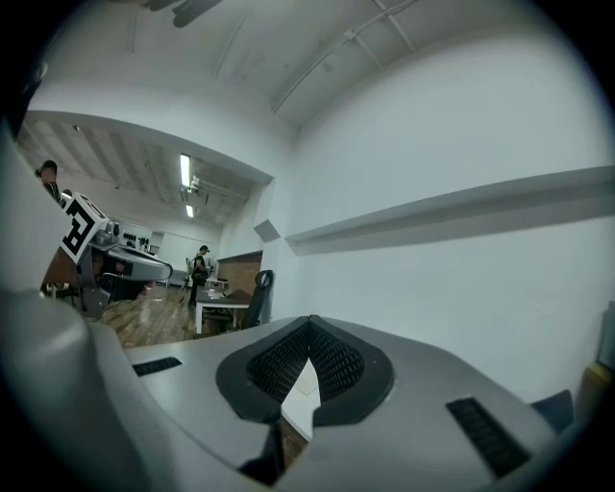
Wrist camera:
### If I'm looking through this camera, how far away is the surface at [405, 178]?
~58.2 centimeters

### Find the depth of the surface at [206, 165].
~255.0 centimeters

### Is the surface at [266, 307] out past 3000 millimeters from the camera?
No

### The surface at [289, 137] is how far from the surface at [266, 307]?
~203.0 centimeters

